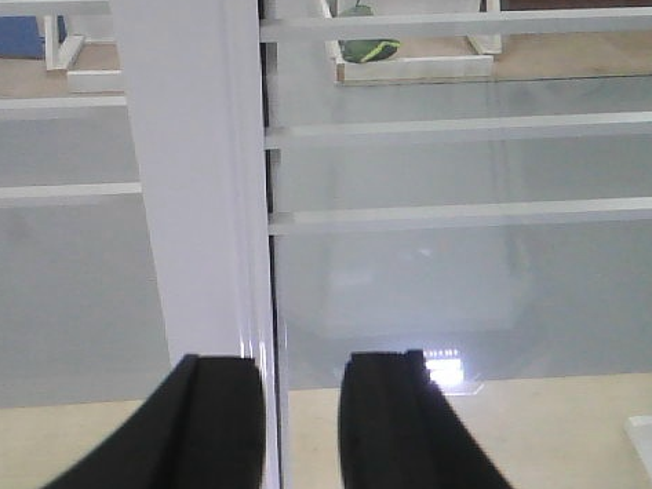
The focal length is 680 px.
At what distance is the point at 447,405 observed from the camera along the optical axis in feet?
0.333

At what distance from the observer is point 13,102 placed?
43.5 centimetres

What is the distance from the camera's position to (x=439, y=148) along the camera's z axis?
1.384 feet

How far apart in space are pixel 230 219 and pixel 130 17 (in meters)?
0.134

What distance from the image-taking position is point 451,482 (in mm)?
81

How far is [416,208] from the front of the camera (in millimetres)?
459

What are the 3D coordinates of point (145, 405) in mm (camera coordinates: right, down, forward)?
(-26, 23, 98)

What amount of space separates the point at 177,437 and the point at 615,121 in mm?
378

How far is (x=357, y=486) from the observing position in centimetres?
8.1

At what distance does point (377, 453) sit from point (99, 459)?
0.110 ft

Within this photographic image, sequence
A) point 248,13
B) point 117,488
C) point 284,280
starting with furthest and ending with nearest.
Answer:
point 284,280 → point 248,13 → point 117,488

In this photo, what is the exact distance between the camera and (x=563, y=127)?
0.403 meters

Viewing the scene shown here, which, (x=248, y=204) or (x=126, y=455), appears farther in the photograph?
(x=248, y=204)

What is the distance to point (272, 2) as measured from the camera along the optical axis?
36.4cm

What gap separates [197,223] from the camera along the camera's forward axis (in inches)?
16.70

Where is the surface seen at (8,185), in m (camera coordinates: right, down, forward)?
(-0.216, -0.041, 0.465)

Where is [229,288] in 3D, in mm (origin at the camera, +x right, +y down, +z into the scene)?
(-64, 29, 457)

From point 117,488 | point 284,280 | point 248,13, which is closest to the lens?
point 117,488

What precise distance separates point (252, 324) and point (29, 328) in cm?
27.0

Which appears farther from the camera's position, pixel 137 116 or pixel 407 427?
pixel 137 116

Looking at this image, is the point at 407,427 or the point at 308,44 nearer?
the point at 407,427

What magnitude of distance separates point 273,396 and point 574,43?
1.107ft

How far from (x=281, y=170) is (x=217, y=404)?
1.111 feet
